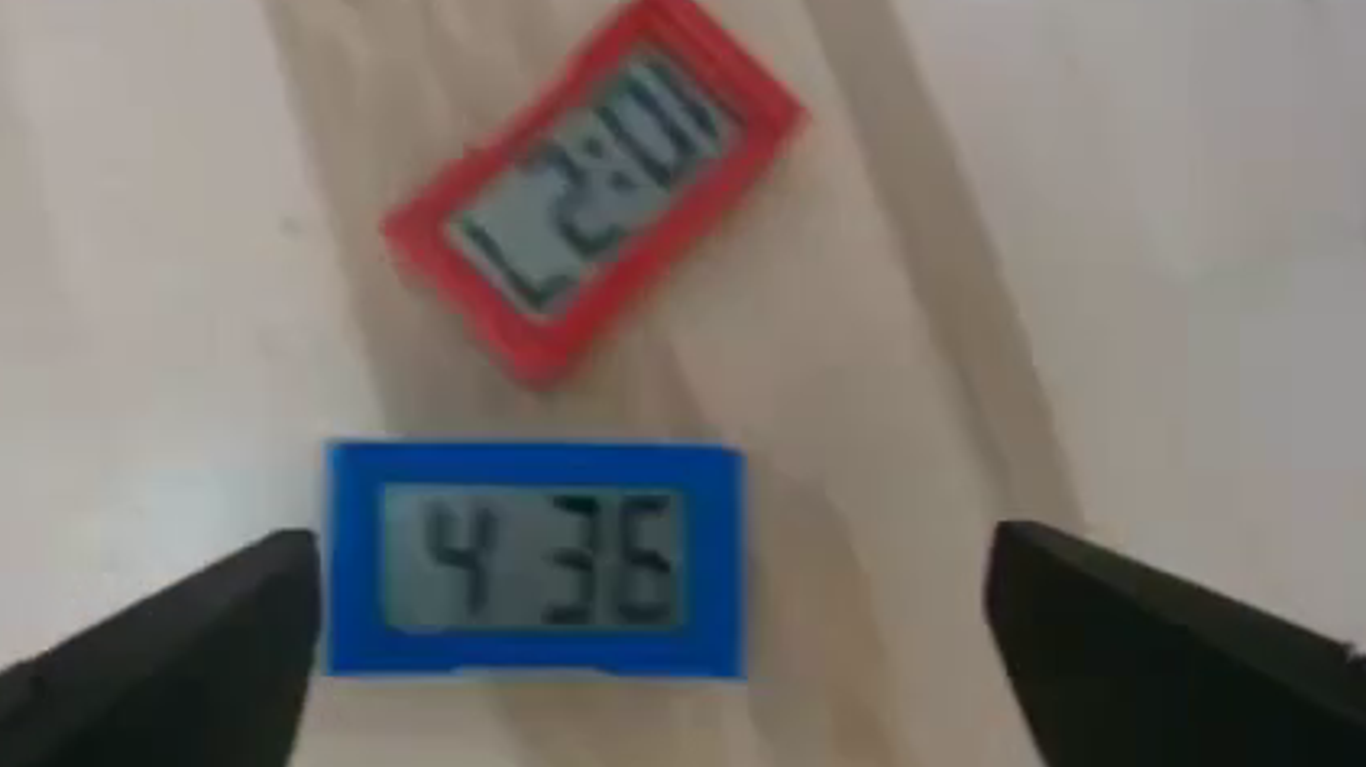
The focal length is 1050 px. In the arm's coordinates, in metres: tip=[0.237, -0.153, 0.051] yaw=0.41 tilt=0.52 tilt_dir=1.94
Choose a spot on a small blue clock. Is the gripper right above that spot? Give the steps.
Small blue clock: at (526, 555)
Going straight down, the gripper lands at: (633, 574)
Gap right in the picture ≈ -0.016 m
Gap up in the picture ≈ 0.004 m
Picture right, in the arm's axes = (cos(yaw), sin(yaw)) = (cos(0.41), sin(0.41)) = (0.917, 0.399)
Picture up, in the arm's axes = (-sin(yaw), cos(yaw)) = (-0.399, 0.917)
Move = gap right × picture right + gap up × picture up = -0.016 × (0.917, 0.399) + 0.004 × (-0.399, 0.917) = (-0.016, -0.003) m
Target = tip + move = (0.237, -0.153) + (-0.016, -0.003) = (0.221, -0.156) m
Distance to move = √((-0.016)² + (-0.003)²) = 0.016 m
Lined up (within 0.02 m)? 0.016 < 0.02, so yes
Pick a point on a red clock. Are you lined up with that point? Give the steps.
Red clock: at (548, 228)
Going straight down, the gripper lands at: (633, 574)
Gap right in the picture ≈ -0.013 m
Gap up in the picture ≈ 0.055 m
Picture right, in the arm's axes = (cos(yaw), sin(yaw)) = (cos(0.41), sin(0.41)) = (0.917, 0.399)
Picture up, in the arm's axes = (-sin(yaw), cos(yaw)) = (-0.399, 0.917)
Move = gap right × picture right + gap up × picture up = -0.013 × (0.917, 0.399) + 0.055 × (-0.399, 0.917) = (-0.034, 0.045) m
Target = tip + move = (0.237, -0.153) + (-0.034, 0.045) = (0.203, -0.108) m
Distance to move = √((-0.034)² + 0.045²) = 0.056 m
Lined up (within 0.02 m)? 0.056 ≥ 0.02, so no
